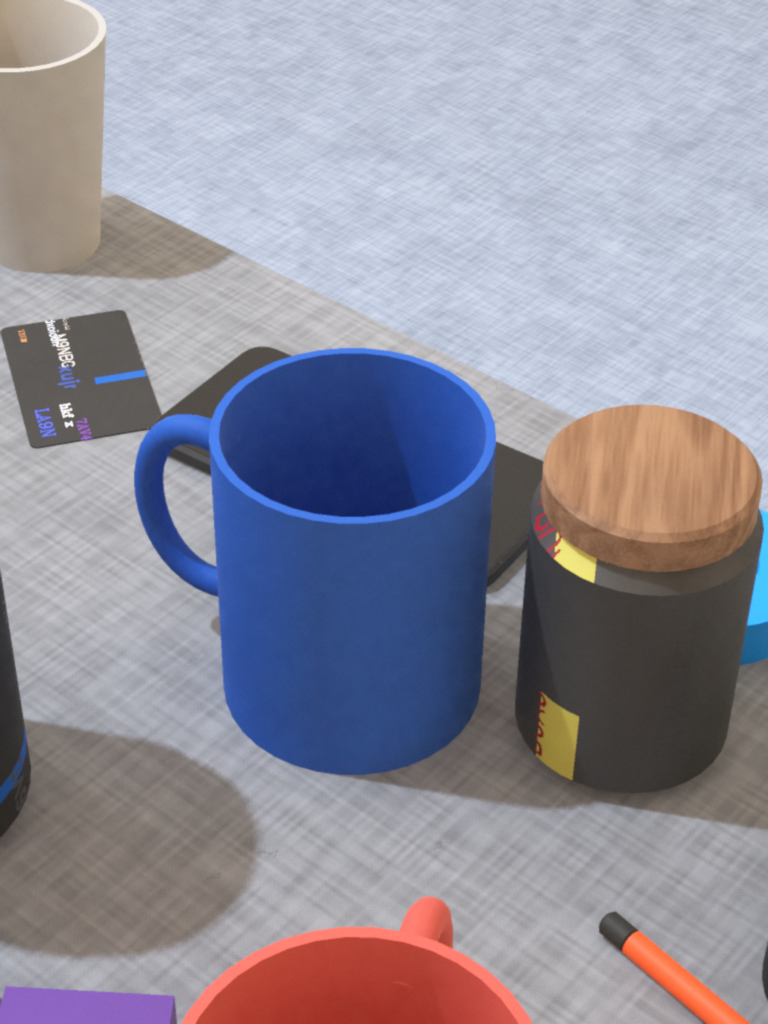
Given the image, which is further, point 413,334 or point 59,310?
point 413,334

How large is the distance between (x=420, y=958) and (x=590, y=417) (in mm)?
201

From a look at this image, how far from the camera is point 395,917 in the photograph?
0.589 m

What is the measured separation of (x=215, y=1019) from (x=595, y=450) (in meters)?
0.218

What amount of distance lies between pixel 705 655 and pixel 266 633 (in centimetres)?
13.5

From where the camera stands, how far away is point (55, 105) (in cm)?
80.2

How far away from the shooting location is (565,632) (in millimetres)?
589

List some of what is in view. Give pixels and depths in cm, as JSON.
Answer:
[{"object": "mug", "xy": [335, 594], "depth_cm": 58.2}]

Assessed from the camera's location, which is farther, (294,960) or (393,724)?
(393,724)

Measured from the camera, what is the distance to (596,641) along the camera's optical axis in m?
0.583

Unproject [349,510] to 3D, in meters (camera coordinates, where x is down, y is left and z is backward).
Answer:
(-0.001, 0.012, -0.672)

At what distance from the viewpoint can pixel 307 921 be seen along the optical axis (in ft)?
1.927

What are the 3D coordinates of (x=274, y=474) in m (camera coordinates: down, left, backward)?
(-0.013, 0.037, -0.649)

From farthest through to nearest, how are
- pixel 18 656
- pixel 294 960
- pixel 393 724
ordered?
pixel 18 656 > pixel 393 724 > pixel 294 960

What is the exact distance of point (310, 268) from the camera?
212.9 cm

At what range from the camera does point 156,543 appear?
2.168 ft

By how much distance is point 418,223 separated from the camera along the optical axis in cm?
220.3

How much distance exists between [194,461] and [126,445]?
0.107 ft
